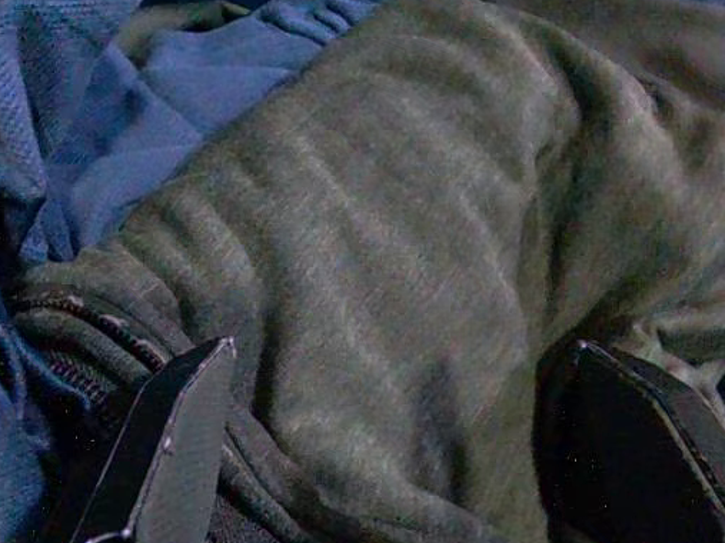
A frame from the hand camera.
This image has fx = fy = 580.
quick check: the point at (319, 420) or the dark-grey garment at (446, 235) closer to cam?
point at (319, 420)
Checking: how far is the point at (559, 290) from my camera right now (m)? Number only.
0.165
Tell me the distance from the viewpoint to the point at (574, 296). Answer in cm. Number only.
16.4
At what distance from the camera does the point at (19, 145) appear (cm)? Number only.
10.8
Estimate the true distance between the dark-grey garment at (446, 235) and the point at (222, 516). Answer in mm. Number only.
85
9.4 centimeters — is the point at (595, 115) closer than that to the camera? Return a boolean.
false
